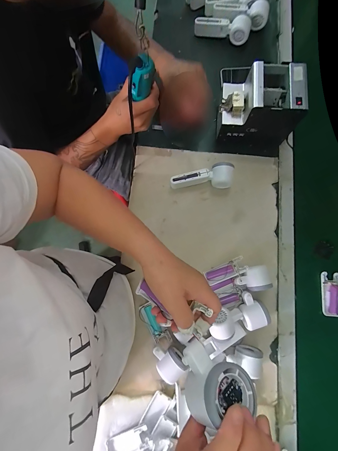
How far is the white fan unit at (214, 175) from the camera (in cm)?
57.4
